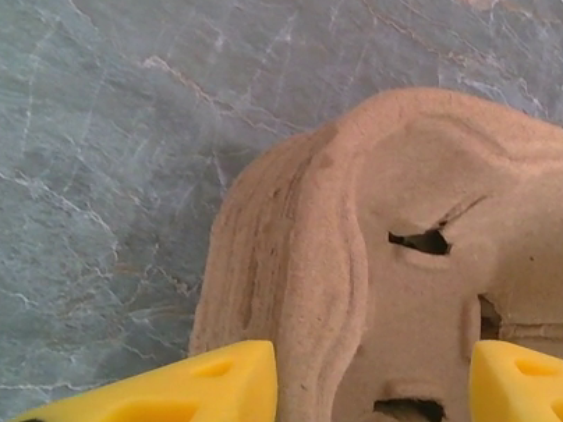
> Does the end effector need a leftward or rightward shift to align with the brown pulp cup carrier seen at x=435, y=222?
Right.
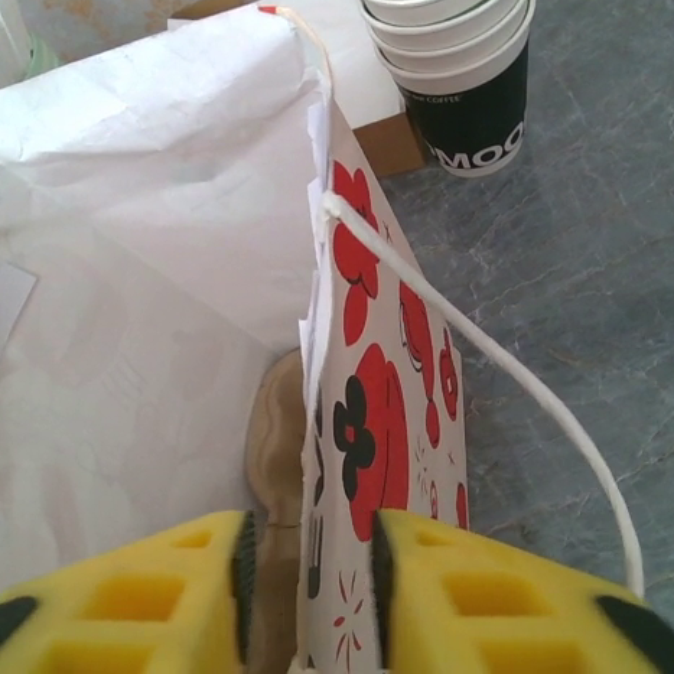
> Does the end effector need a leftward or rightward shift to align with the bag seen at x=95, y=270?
Left.
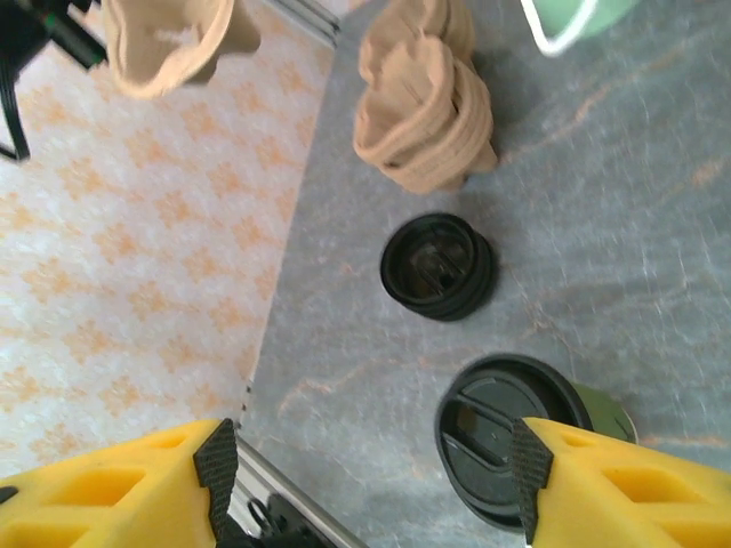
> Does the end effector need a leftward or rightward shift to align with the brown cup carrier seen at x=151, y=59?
Left.
